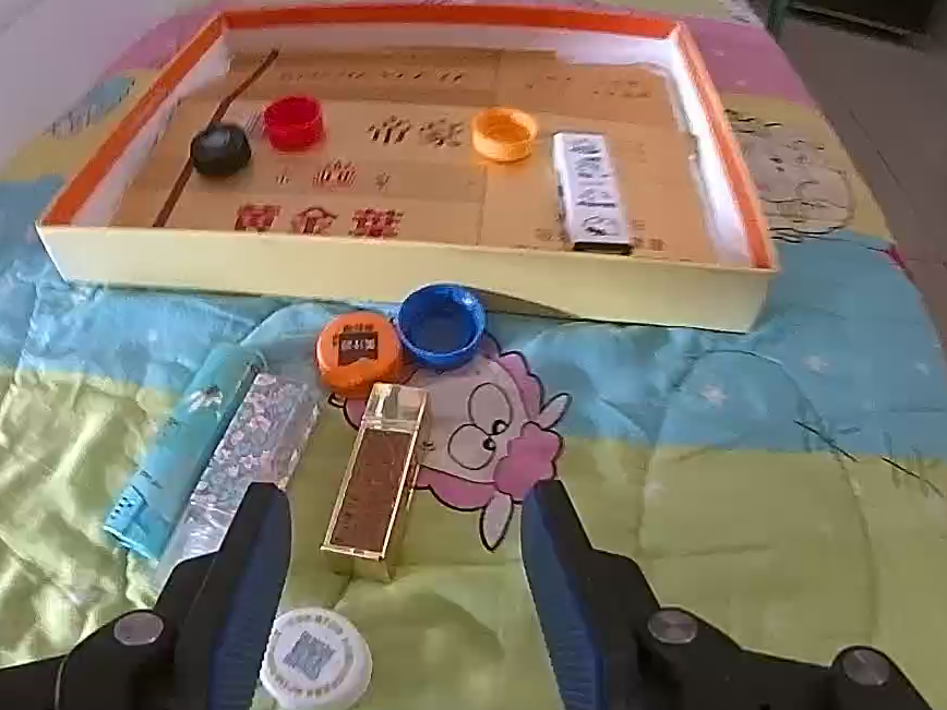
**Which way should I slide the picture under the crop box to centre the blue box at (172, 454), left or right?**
right

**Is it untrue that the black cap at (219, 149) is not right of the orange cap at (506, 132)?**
no

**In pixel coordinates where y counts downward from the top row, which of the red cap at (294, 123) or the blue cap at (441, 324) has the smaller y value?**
the red cap

